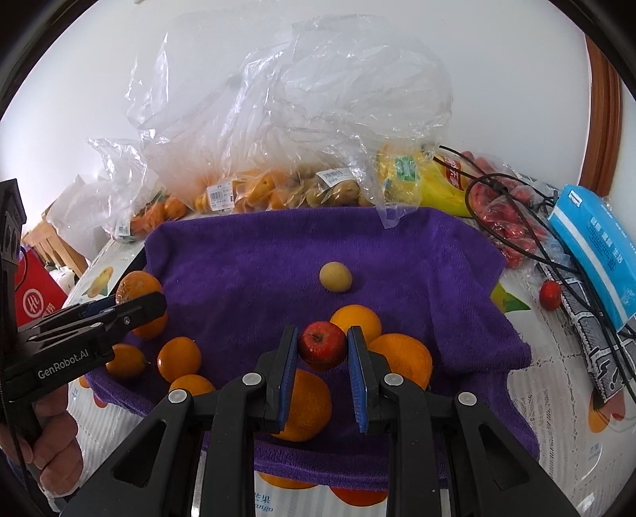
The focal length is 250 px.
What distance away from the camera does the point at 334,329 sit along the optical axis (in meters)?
0.111

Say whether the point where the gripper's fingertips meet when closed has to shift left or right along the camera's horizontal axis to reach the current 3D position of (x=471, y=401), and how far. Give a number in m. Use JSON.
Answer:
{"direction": "right", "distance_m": 0.047}

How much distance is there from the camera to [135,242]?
0.317m

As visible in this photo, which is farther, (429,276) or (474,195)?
(474,195)

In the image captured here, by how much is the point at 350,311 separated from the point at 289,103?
19.0cm

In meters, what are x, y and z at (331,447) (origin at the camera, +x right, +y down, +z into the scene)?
(0.005, 0.100, 0.112)

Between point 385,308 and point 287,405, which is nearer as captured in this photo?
point 287,405

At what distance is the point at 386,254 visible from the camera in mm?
214

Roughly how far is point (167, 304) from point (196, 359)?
3.72 inches

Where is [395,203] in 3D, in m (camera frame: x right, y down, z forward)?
(0.068, -0.063, 0.215)

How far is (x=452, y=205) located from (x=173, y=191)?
0.347 m

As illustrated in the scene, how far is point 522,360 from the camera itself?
88 millimetres

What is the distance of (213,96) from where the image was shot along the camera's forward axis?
16.1cm

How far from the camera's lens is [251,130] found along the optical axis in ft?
0.712

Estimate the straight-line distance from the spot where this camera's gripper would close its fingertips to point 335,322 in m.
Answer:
0.019

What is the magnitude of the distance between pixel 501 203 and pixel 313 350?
0.782ft

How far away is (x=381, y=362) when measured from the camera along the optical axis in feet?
0.286

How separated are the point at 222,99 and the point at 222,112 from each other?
20mm

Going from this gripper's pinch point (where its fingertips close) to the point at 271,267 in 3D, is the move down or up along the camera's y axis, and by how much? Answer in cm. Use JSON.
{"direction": "up", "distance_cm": 4.0}

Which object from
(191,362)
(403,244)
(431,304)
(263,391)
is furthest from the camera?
(403,244)

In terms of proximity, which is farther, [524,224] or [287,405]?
[524,224]

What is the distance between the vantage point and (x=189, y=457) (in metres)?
0.047

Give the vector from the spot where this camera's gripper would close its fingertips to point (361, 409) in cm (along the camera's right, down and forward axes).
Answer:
(1.1, 0.8, -6.1)

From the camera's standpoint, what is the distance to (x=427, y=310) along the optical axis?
16.8cm

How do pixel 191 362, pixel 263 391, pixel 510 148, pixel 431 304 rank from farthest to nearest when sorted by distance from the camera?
pixel 510 148, pixel 431 304, pixel 191 362, pixel 263 391

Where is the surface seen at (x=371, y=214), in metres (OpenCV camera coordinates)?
(0.044, -0.051, 0.215)

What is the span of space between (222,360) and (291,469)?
3.91 inches
